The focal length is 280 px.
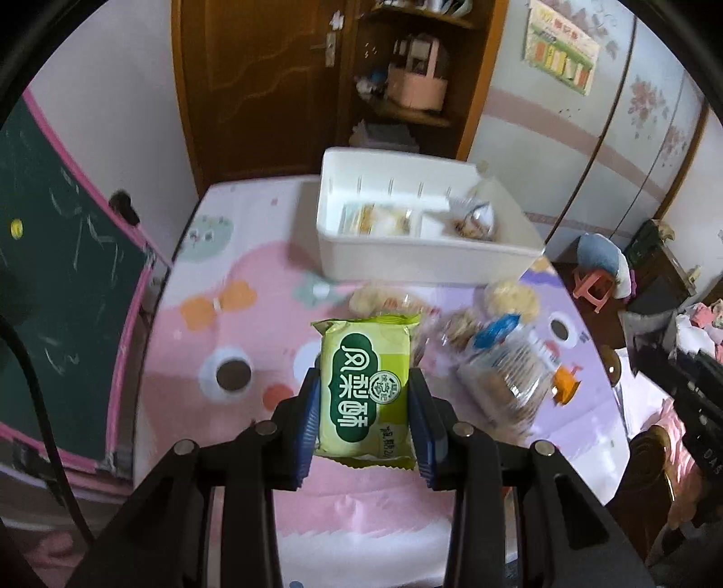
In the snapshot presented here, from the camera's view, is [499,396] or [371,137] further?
[371,137]

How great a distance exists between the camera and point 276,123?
1.203 m

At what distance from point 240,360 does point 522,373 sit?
30.3cm

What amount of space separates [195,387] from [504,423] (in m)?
0.325

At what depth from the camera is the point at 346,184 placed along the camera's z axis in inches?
18.92

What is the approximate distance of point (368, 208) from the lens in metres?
0.414

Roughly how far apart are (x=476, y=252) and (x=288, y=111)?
1.375 m

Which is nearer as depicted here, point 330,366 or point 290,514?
point 330,366

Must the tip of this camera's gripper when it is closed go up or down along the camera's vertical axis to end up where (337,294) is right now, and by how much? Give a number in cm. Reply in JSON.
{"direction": "up", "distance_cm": 5.1}

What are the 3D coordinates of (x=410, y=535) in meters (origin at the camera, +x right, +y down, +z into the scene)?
(0.048, 0.217, 0.195)

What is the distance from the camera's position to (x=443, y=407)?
92 millimetres

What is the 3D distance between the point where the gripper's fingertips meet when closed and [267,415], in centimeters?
17.3

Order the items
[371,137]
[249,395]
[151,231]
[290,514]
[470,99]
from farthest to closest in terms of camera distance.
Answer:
[371,137], [151,231], [470,99], [249,395], [290,514]

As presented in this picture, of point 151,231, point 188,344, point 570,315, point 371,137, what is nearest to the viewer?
point 188,344

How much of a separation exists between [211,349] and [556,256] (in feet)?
6.278

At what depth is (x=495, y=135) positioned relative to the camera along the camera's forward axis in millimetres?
810

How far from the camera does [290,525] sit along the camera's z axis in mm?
193

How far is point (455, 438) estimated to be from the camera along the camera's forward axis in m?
0.074

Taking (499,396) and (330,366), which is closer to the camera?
(330,366)

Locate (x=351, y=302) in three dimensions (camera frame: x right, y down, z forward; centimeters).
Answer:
(-0.9, -0.5, 31.5)

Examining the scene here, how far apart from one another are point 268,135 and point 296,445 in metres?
1.604

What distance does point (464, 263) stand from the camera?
33.7 cm

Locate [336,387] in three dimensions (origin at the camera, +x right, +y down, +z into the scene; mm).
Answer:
(-9, 33, 109)

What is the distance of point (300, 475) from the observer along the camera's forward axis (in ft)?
0.225

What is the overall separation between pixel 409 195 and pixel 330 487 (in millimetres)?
495

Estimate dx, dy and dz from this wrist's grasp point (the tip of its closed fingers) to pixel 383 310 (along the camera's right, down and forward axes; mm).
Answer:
(25, -31, 156)

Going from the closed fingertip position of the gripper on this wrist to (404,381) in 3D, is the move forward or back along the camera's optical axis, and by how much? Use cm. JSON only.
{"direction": "back", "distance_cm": 2.0}
